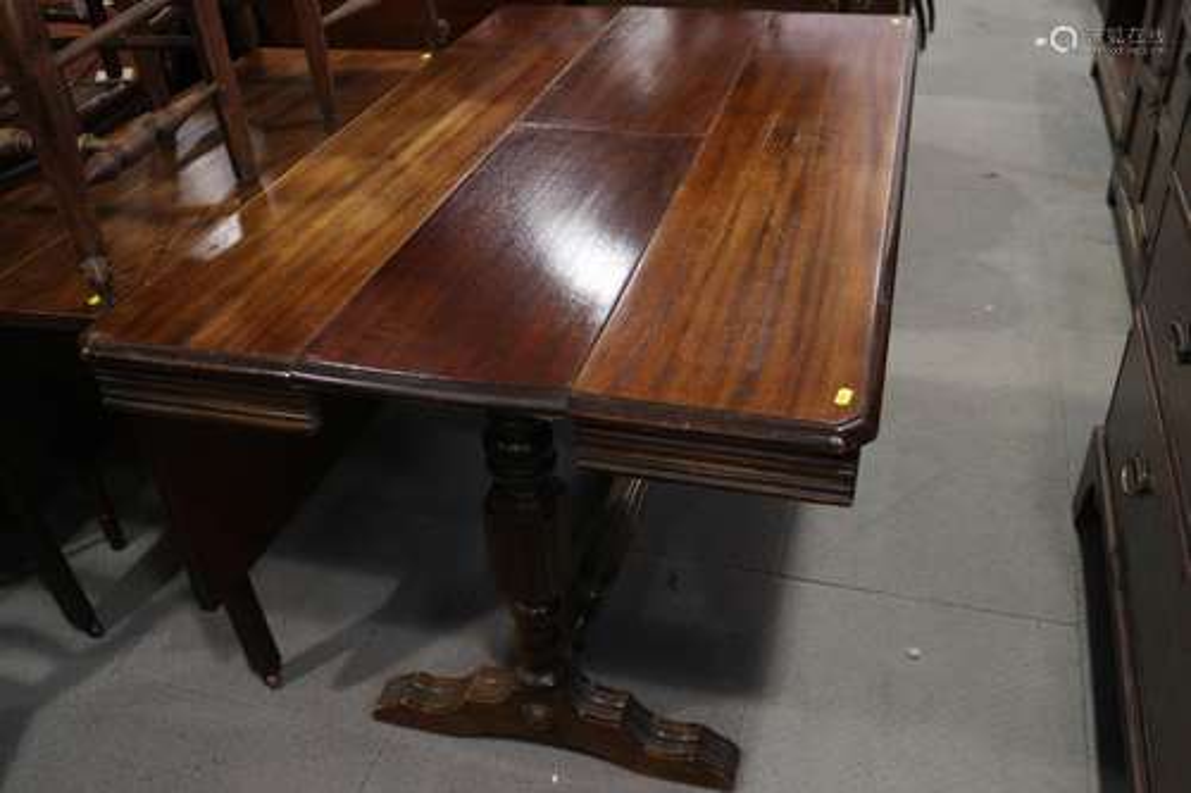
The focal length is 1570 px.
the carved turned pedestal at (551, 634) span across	0.56 m
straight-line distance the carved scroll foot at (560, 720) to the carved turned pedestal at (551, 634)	0.16 m
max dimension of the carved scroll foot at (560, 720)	0.57 m
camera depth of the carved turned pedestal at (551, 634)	2.45 m
